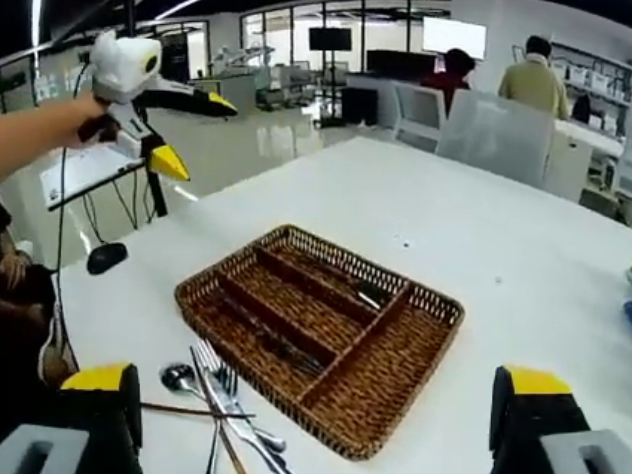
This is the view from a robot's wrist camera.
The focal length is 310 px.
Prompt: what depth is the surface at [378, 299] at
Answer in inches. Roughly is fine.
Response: 19 in

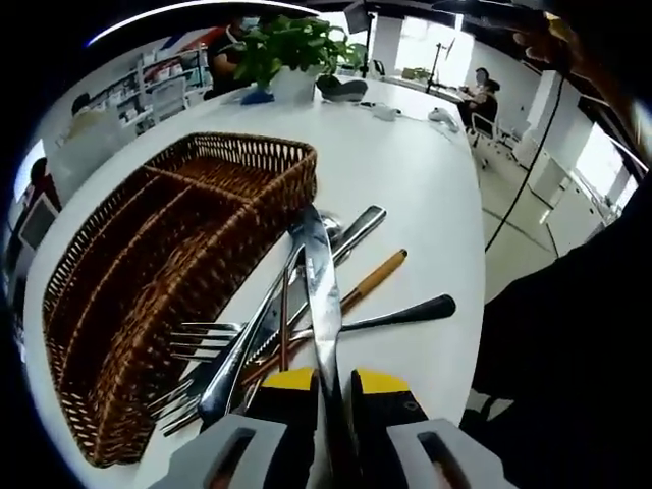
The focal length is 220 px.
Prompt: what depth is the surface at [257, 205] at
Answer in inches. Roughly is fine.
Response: 5 in

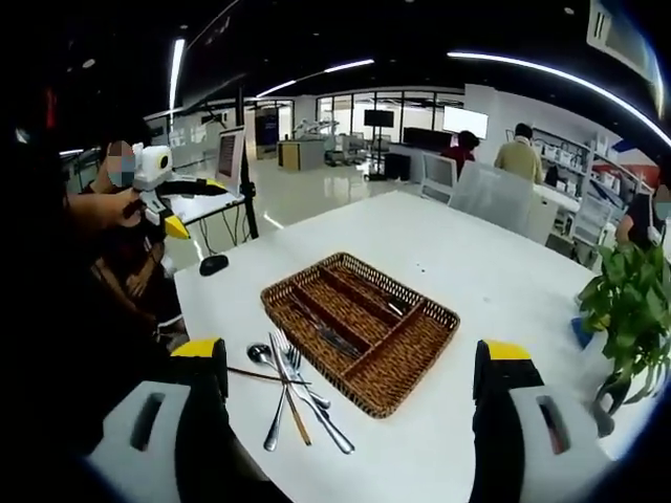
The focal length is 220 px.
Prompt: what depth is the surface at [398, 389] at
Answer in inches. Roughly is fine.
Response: 12 in

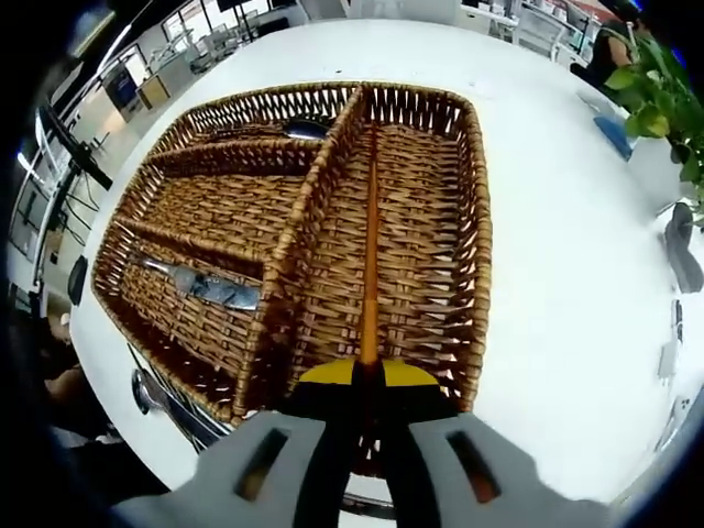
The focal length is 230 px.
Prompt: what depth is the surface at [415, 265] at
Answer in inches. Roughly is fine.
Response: 6 in

